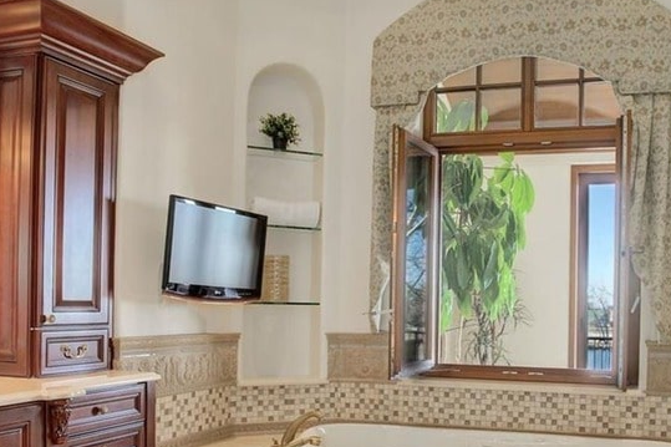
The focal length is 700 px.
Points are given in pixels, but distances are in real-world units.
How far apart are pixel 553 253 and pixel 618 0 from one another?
142 centimetres

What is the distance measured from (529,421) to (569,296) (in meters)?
0.86

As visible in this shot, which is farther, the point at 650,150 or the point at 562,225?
the point at 562,225

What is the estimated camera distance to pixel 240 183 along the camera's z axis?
3.93 m

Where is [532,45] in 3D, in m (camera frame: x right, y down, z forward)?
(1.05, -0.93, 3.65)

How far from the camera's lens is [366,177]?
4.03 meters

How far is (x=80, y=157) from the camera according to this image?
3052 mm

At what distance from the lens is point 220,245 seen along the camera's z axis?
3489mm

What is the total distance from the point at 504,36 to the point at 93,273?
2323 millimetres

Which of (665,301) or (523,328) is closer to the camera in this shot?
(665,301)

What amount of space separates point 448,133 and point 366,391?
60.4 inches

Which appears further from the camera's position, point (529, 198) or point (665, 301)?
point (529, 198)

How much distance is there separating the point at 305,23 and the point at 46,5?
5.29 feet

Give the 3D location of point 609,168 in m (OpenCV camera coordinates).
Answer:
(1.60, -0.32, 3.90)

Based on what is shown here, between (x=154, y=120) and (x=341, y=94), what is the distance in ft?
3.67

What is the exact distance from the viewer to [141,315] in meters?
3.30

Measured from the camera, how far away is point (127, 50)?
3166 mm

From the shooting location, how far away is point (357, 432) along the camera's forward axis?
352 cm

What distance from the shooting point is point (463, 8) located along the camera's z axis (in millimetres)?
3846

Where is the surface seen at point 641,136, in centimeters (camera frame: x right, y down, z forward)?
(153, -44, 334)

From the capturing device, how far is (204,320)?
3668mm
